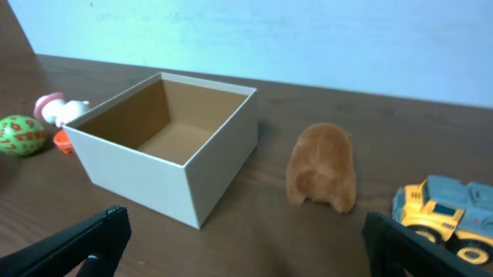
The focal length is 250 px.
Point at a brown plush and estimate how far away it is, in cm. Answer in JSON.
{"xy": [320, 175], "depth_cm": 28.7}
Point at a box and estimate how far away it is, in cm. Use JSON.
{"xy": [163, 141], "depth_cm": 43.6}
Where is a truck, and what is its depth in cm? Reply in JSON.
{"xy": [442, 208], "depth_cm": 24.3}
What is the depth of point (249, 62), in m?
0.625
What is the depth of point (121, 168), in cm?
28.8
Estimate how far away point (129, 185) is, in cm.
30.4
